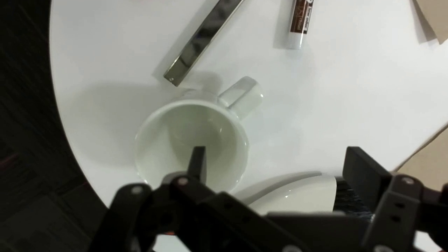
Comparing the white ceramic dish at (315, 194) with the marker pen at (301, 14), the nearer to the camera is the marker pen.
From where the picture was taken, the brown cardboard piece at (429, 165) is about 319mm away.
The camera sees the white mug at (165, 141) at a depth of 247mm.
